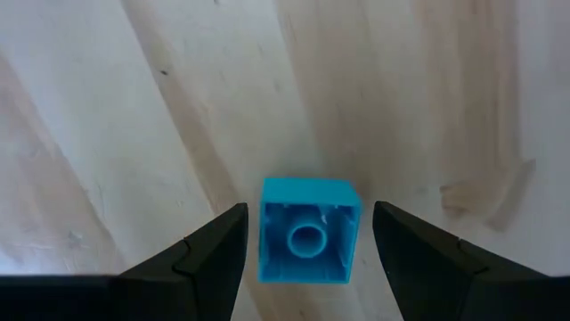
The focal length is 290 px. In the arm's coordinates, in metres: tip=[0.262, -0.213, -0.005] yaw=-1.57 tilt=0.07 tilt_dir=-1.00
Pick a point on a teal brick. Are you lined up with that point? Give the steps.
Teal brick: pixel (308, 229)
Going straight down, the gripper lands at: (314, 213)
Error right in the picture ~ -0.004 m
Error up in the picture ~ 0.001 m
Picture right, in the arm's axes = (cos(yaw), sin(yaw)) = (cos(-1.57), sin(-1.57)) = (0.001, -1.000)
Picture up, in the arm's axes = (-sin(yaw), cos(yaw)) = (1.000, 0.001)
Move = error right * picture right + error up * picture up = -0.004 * (0.001, -1.000) + 0.001 * (1.000, 0.001) = (0.001, 0.004) m
Goal = tip + move = (0.262, -0.213) + (0.001, 0.004) = (0.263, -0.209) m
Length of the move = sqrt(0.001**2 + 0.004**2) = 0.004 m
Lined up (within 0.02 m)? 0.004 < 0.02, so yes
